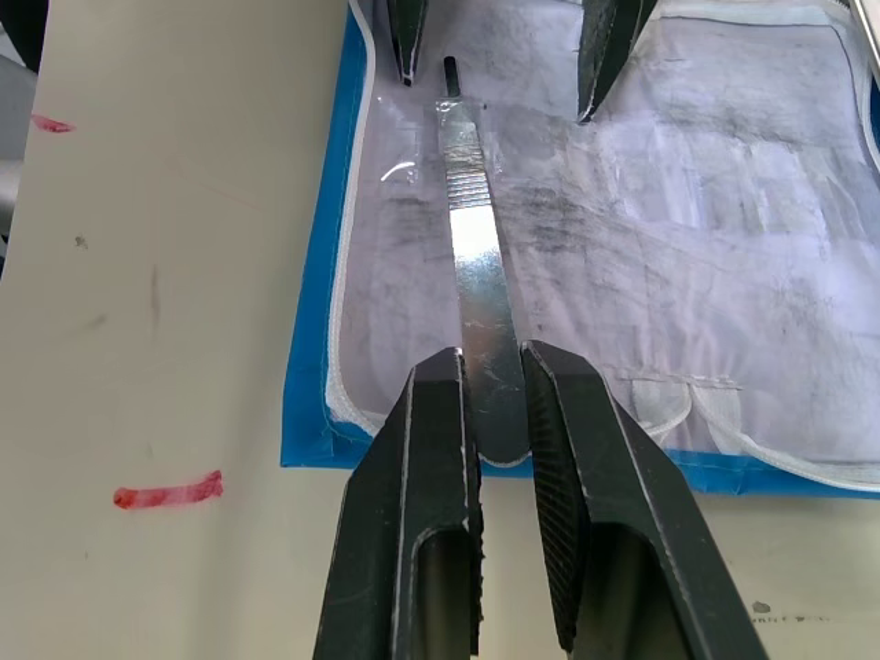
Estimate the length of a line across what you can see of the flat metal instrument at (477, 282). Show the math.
True span: about 1.1 cm
Edges: (457, 285), (505, 278)
Span in the image = sqrt((505 - 457)^2 + (285 - 278)^2) = 49 px
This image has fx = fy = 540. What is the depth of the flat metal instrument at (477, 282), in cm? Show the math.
Distance = focal length * true span / span in the image = 540 * 1.1 / 49 = 12.1 cm
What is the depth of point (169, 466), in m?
0.122
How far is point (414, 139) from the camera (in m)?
0.151
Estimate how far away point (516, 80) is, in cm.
16.8
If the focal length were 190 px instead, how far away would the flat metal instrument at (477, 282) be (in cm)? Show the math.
Distance = focal length * true span / span in the image = 190 * 1.1 / 49 = 4.3 cm
